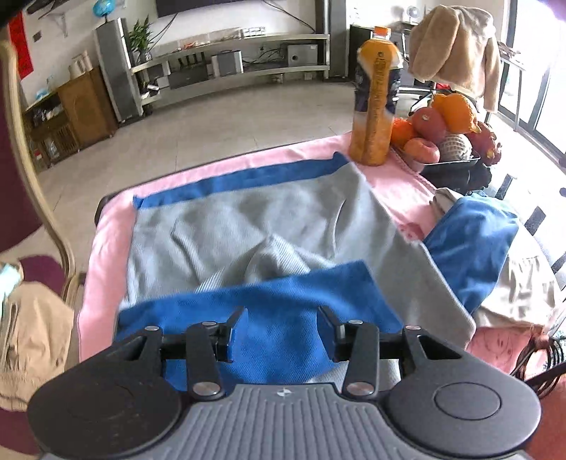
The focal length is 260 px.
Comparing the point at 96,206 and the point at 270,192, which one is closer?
the point at 270,192

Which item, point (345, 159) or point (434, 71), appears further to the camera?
point (434, 71)

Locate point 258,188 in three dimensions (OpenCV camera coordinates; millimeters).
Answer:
(-48, -106, 446)

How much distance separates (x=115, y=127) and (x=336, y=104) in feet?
5.871

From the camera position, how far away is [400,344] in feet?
0.281

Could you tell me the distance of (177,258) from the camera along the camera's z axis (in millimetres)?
365

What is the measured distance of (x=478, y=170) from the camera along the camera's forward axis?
20.84 inches

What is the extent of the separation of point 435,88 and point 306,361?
8.067ft

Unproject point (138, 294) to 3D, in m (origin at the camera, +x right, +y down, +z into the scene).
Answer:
(-0.207, 0.063, 0.326)

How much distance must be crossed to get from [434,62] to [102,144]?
2389mm

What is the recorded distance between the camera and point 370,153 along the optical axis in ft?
1.600

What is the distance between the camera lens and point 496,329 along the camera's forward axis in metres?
0.268

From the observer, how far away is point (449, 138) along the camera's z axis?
0.465 meters

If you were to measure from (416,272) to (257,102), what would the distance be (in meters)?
1.837

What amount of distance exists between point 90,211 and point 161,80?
4.365 feet

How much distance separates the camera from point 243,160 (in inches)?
20.92

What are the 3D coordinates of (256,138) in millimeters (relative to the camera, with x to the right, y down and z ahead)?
(-159, -610, 1353)

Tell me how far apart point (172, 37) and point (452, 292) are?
239.4 cm

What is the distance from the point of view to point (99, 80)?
4.366 feet

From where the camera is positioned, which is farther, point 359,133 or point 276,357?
point 359,133

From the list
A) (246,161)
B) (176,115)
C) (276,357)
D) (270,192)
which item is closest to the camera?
(276,357)

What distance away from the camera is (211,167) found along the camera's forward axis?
523 mm

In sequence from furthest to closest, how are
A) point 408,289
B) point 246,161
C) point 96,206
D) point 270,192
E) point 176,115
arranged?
1. point 176,115
2. point 96,206
3. point 246,161
4. point 270,192
5. point 408,289
